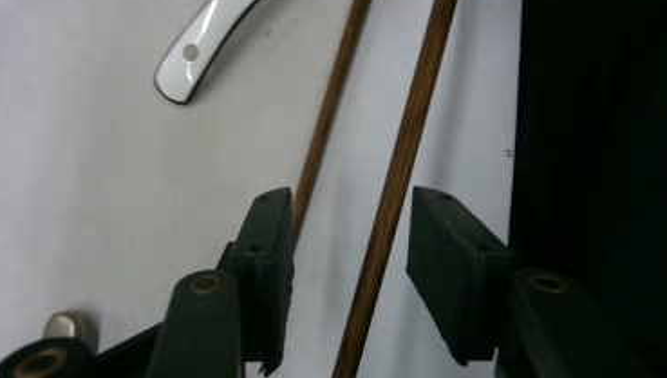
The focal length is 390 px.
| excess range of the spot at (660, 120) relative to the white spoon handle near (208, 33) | 2.9 cm |
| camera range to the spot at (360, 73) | 15.8 cm |
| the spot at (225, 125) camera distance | 15.6 cm |
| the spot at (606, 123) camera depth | 18.9 cm |
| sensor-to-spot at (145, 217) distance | 15.1 cm |
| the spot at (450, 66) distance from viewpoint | 15.8 cm |
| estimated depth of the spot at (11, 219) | 15.2 cm |
